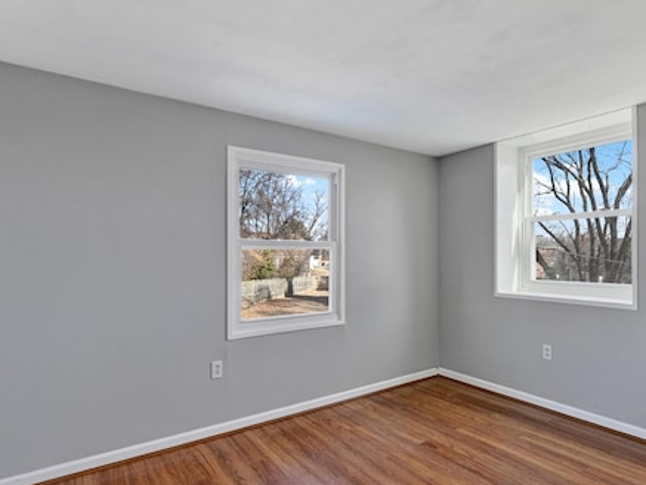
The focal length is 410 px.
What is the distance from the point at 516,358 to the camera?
11.5ft

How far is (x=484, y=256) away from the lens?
379cm

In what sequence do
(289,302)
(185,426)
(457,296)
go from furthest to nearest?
(457,296), (289,302), (185,426)

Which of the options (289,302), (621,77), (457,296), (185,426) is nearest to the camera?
(621,77)

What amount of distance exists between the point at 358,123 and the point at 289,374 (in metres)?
2.06

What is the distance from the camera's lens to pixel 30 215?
233 cm

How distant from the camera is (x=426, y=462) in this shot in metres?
2.47

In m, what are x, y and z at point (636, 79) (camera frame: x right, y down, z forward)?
(1.83, -0.95, 2.34)

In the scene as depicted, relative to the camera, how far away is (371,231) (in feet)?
12.5

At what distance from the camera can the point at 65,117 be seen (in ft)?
8.02

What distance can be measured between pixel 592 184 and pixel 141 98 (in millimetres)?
3408

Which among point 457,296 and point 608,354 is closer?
point 608,354

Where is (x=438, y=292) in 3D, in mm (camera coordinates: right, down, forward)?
(1222, 525, 4261)

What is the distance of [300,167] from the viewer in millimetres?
3373

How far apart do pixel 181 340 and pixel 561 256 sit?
3116 mm

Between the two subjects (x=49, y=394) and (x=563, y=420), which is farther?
(x=563, y=420)

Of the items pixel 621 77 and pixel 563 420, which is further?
pixel 563 420

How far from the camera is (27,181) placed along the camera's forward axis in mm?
2330

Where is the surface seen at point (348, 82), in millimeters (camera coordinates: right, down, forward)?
(156, -960, 2490)

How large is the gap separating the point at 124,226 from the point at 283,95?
1.30 meters

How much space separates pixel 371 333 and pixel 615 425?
1953 mm

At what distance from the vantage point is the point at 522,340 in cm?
346

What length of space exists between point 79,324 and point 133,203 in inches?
30.9
